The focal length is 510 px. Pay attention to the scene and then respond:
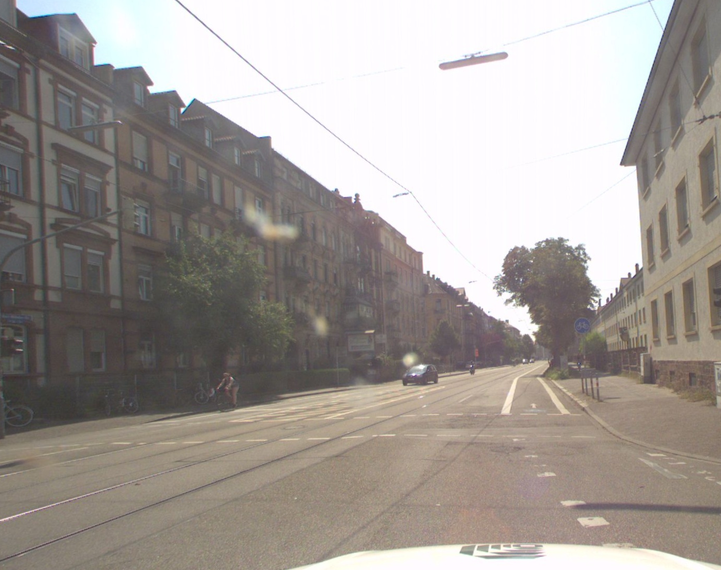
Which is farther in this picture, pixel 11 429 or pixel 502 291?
pixel 502 291

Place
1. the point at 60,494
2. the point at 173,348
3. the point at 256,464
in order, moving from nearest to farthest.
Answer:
the point at 60,494 < the point at 256,464 < the point at 173,348

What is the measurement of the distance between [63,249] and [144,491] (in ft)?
74.9

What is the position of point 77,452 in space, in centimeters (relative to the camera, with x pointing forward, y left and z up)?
(1267, 589, -368)

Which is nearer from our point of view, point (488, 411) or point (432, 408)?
point (488, 411)

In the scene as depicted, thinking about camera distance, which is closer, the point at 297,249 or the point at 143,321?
the point at 143,321

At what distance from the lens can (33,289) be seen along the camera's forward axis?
2608 centimetres

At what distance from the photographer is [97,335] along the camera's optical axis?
28739mm

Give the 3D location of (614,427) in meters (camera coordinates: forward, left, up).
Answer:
(9.91, -5.51, -3.02)

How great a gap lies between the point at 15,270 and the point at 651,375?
27177 millimetres

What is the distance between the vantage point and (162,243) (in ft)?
110

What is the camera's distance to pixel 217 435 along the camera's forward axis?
46.3 feet

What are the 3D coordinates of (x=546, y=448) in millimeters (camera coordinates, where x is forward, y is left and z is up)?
(8097, -3192, -2762)

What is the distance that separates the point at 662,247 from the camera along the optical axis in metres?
16.8

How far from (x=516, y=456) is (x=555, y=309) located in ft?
102

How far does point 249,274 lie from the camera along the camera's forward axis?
30.9 metres

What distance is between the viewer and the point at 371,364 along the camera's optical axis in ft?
152

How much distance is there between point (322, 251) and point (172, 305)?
25739mm

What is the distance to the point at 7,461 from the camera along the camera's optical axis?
40.4 feet

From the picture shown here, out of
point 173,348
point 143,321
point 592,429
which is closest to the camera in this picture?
point 592,429

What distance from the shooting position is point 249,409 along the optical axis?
76.4 feet

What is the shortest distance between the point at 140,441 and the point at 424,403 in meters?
9.17

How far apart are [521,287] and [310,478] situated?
40.6 meters
